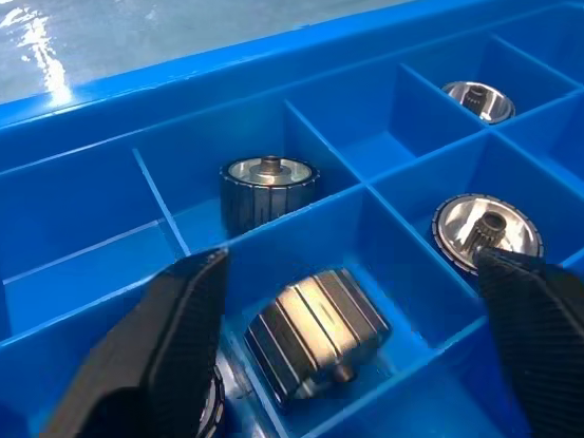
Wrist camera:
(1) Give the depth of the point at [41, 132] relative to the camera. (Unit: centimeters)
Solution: The depth is 11.5 cm.
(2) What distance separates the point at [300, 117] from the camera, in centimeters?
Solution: Roughly 15.0 cm.
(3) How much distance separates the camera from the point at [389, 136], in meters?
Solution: I'd say 0.195 m.
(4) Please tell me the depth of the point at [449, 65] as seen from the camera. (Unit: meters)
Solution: 0.185 m, roughly.
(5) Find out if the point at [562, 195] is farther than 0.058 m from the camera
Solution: yep
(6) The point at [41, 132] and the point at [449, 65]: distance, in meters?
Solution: Approximately 0.163 m.
